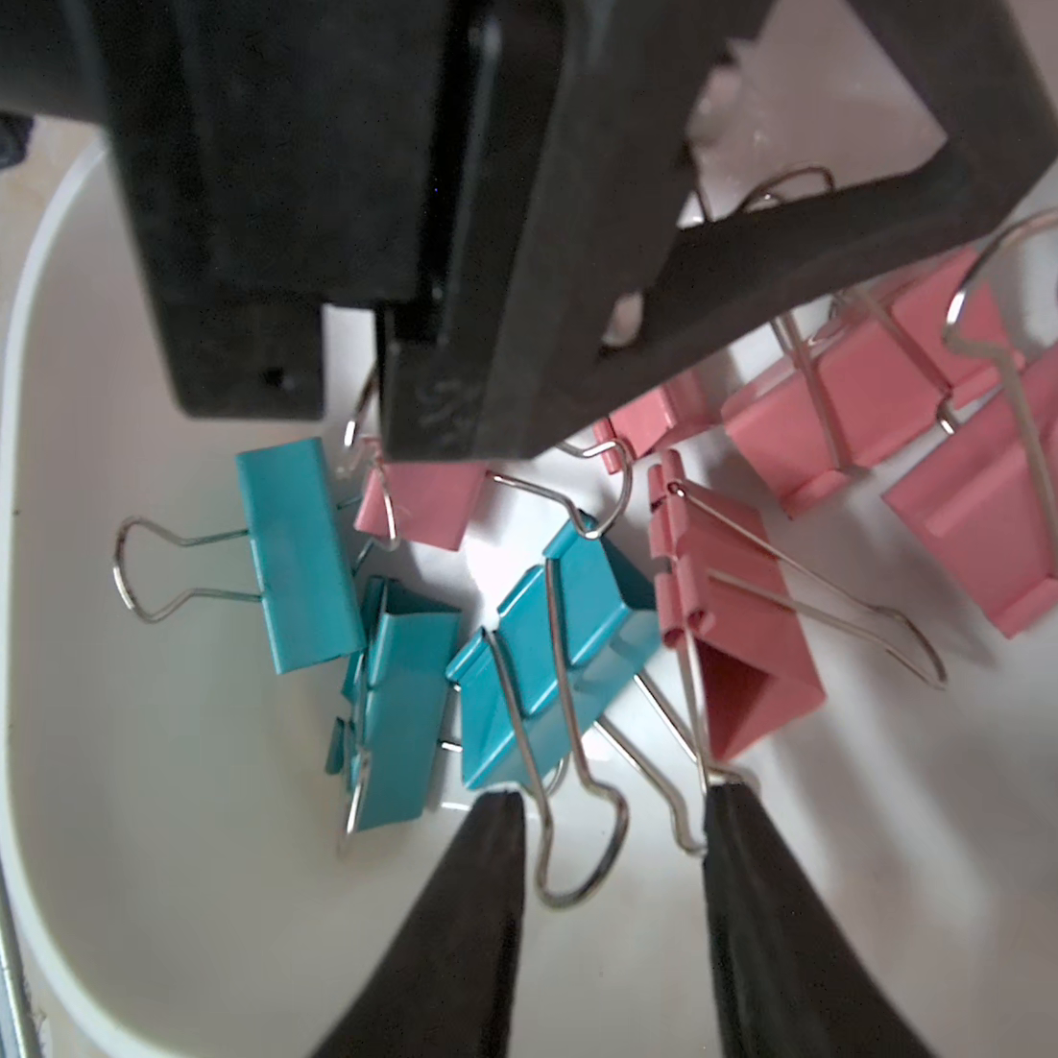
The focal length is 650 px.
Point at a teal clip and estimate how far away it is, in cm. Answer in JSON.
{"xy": [384, 743], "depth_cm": 15.1}
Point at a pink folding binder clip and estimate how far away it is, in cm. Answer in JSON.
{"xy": [832, 412], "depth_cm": 12.3}
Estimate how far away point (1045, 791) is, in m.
0.121
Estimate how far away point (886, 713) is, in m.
0.131
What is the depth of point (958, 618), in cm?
12.8
